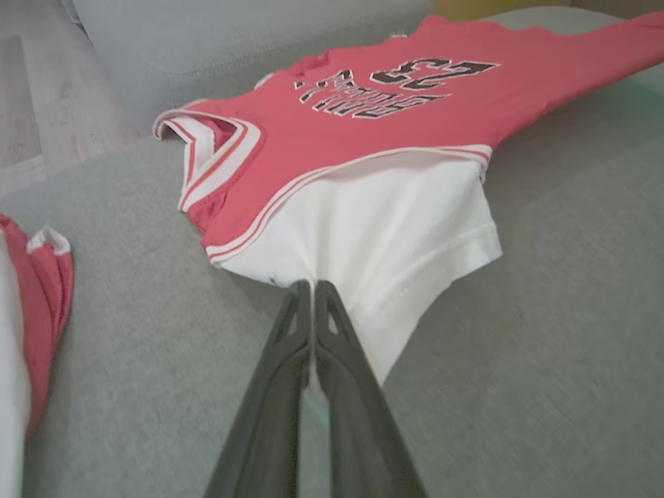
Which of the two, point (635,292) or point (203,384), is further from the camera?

point (635,292)

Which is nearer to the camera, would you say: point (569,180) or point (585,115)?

point (569,180)

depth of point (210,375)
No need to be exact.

152 millimeters

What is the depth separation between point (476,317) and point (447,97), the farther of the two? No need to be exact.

89 millimeters

